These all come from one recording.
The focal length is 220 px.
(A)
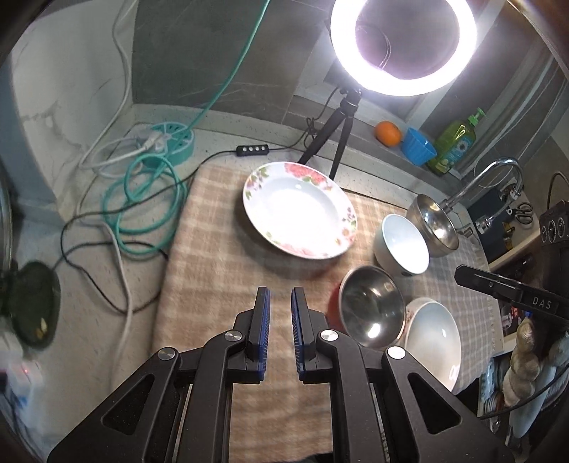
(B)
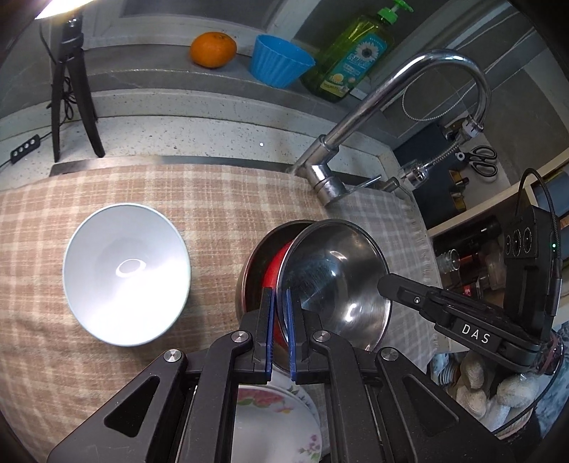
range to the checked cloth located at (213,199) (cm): 25.2
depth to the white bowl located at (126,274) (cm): 16.1
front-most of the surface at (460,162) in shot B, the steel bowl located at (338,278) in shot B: steel bowl located at (338,278) in shot B
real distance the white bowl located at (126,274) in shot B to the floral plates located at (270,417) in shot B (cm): 18.7
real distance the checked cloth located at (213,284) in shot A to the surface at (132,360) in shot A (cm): 14.7
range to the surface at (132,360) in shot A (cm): 18.8
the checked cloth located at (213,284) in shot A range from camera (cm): 24.5
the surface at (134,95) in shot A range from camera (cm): 33.0
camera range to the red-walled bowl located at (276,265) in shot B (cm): 13.7
